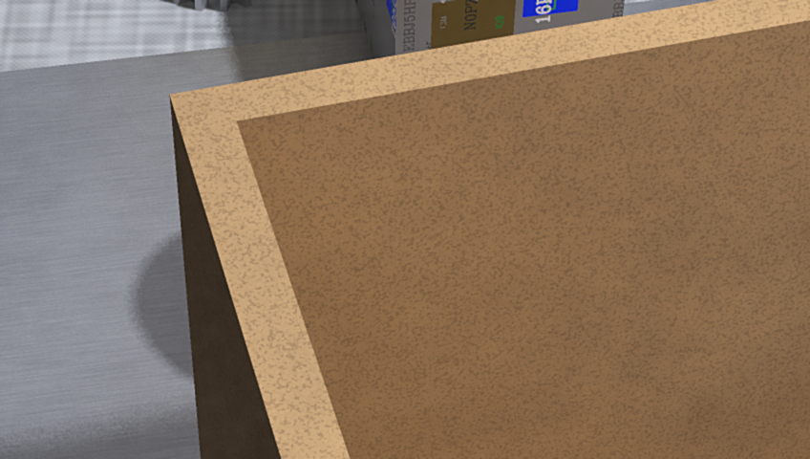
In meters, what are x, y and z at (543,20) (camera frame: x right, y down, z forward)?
(0.044, -0.067, 0.655)

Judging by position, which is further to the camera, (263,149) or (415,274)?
(415,274)

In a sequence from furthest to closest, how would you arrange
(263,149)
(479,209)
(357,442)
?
(357,442) → (479,209) → (263,149)

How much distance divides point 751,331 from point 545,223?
0.08m

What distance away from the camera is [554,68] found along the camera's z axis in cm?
43.7

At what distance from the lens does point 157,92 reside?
2.245 ft

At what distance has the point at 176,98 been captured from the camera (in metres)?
0.43

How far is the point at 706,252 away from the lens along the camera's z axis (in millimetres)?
495

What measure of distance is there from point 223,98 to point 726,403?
7.16 inches

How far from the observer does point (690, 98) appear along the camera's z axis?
0.46m

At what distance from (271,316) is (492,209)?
9.3 cm

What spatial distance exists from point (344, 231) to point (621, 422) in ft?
0.38

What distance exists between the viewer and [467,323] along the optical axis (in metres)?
0.49

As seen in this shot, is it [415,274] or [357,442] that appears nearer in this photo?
[415,274]

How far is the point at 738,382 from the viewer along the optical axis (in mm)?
535

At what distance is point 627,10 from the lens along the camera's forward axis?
71.9 cm

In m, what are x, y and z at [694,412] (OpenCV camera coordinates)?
(0.076, 0.048, 0.539)

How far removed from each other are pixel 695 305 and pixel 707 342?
16 millimetres

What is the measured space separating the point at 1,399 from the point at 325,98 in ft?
0.67

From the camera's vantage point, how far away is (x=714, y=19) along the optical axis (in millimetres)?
448

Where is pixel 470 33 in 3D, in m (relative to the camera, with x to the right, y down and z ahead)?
(0.021, -0.062, 0.653)

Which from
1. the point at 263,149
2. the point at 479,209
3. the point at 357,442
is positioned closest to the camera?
the point at 263,149
